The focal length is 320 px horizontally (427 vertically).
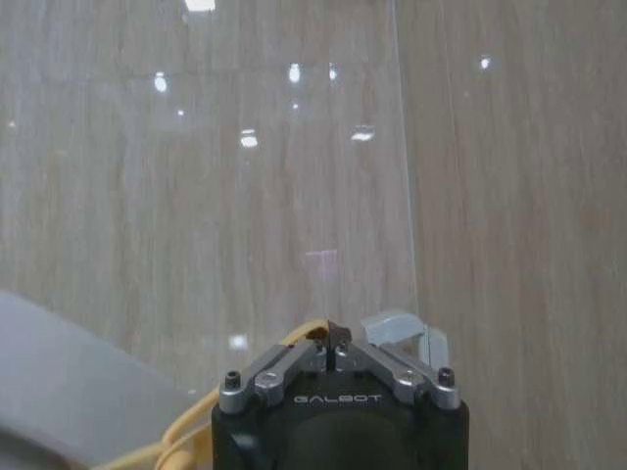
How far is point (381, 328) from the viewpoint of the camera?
0.57 m

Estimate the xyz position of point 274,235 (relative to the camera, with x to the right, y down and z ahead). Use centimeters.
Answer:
(-8.8, -0.1, 67.5)

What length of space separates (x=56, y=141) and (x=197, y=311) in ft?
1.38

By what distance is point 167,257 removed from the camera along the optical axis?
0.66 metres

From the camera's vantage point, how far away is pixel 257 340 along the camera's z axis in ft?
2.14

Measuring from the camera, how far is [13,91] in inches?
27.17

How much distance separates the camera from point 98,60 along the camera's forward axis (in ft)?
2.32

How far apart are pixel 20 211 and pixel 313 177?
624 mm

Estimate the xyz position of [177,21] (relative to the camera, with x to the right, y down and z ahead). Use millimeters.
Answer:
(-319, -371, 723)

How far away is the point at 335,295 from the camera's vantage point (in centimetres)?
66.4

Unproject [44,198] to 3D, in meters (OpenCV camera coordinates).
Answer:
(-0.579, -0.059, 0.664)

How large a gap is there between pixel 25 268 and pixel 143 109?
34.7cm

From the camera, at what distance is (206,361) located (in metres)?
0.64

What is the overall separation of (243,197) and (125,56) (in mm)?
366

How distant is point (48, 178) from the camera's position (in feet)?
2.20

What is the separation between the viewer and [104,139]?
27.02 inches

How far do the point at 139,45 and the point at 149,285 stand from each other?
0.41m

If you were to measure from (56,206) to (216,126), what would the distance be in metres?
0.36
